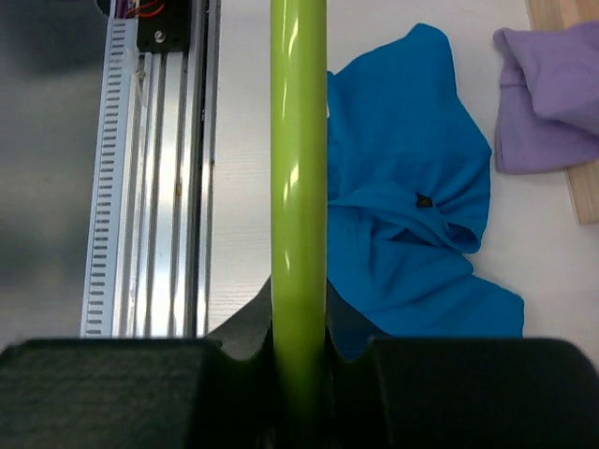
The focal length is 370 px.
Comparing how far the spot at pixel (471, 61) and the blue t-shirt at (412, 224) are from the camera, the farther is the spot at pixel (471, 61).
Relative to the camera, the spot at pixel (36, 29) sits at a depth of 51.1 cm.
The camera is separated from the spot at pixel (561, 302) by 38.5 cm.
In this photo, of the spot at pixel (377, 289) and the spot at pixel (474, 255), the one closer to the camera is the spot at pixel (377, 289).
